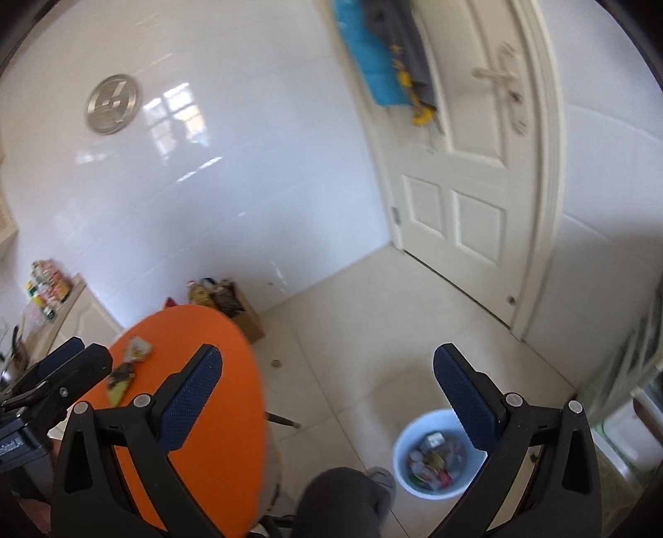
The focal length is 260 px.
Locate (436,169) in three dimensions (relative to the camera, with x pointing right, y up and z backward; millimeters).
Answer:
(457, 430, -921)

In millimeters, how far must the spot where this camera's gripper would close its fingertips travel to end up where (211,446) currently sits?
256

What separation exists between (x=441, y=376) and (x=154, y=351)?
51.2cm

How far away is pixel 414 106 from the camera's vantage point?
69.3 cm

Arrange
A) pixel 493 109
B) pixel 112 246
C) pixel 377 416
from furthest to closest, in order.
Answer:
pixel 112 246 > pixel 377 416 > pixel 493 109

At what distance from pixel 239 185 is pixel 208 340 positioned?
96.1 centimetres

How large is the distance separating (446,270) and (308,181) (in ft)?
2.82

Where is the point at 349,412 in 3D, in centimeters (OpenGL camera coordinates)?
(9.9, -55.1, -90.6)

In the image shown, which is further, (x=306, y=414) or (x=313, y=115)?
(x=313, y=115)

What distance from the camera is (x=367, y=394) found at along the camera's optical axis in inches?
37.26

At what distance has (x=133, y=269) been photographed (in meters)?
1.10

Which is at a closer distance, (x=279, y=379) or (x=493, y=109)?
(x=493, y=109)

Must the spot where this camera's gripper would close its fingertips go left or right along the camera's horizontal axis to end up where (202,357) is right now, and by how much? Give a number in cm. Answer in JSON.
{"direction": "left", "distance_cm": 5.1}

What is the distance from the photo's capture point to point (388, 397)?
909 mm

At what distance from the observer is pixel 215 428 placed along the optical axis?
0.26m

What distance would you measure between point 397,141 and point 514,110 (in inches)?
25.17

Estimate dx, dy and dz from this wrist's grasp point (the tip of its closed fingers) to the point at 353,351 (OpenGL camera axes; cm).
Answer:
(12.8, -32.2, -100.3)

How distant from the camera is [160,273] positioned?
118.0 centimetres

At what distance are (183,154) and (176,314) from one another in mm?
876

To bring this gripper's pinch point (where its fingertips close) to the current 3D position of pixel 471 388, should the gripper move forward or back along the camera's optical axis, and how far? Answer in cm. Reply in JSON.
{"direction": "back", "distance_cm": 5.5}

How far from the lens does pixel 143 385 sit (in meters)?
0.34

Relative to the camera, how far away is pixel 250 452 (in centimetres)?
23.2

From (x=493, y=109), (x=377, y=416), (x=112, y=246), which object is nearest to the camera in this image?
(x=493, y=109)

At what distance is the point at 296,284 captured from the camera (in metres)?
1.56

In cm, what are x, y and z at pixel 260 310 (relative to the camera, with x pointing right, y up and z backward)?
(-40.0, -22.7, -154.2)

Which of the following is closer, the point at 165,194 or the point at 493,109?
the point at 493,109

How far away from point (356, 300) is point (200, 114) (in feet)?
4.06
